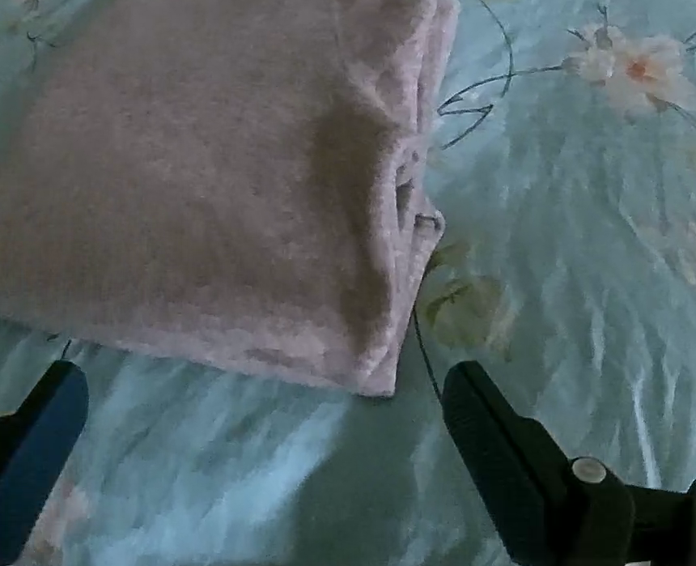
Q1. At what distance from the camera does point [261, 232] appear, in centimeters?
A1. 18.2 cm

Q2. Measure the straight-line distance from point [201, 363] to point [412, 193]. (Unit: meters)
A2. 0.111 m

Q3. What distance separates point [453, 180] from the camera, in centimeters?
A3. 24.0 cm

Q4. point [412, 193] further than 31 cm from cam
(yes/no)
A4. no

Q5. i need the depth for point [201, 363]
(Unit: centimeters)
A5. 18.9 cm

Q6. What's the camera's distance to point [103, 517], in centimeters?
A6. 16.0 cm

